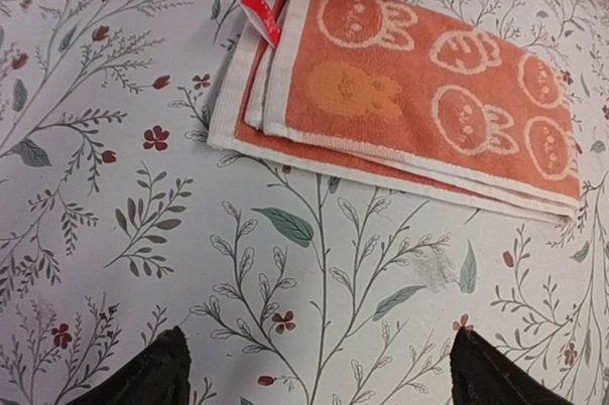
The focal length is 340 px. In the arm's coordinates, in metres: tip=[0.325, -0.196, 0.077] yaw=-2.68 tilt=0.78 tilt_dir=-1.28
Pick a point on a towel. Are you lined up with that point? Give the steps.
Towel: at (381, 80)
Where the gripper would land if lowered straight down: (298, 325)
Gap right in the image: about 0.049 m
Gap up in the image: about 0.144 m
Image right, in the arm's axes = (cos(yaw), sin(yaw)) = (cos(-2.68), sin(-2.68)) = (-0.895, -0.445)
Image up, in the arm's axes = (-sin(yaw), cos(yaw)) = (0.445, -0.895)
Move = gap right * image right + gap up * image up = 0.049 * (-0.895, -0.445) + 0.144 * (0.445, -0.895) = (0.020, -0.151) m
Goal = tip + move = (0.325, -0.196) + (0.020, -0.151) = (0.345, -0.347) m
Distance to move = sqrt(0.020^2 + (-0.151)^2) = 0.152 m
Lined up (within 0.02 m)? 0.152 >= 0.02, so no
